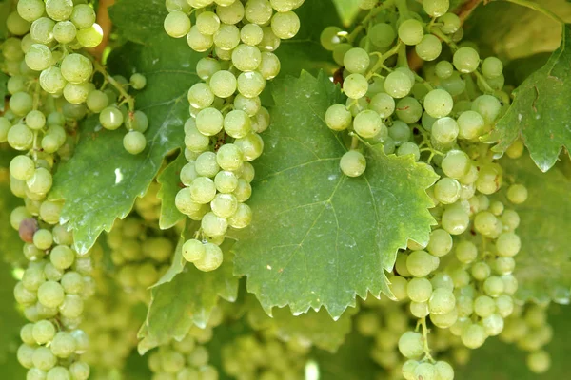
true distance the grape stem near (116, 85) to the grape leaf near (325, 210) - 132 millimeters
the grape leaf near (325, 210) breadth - 127 millimeters
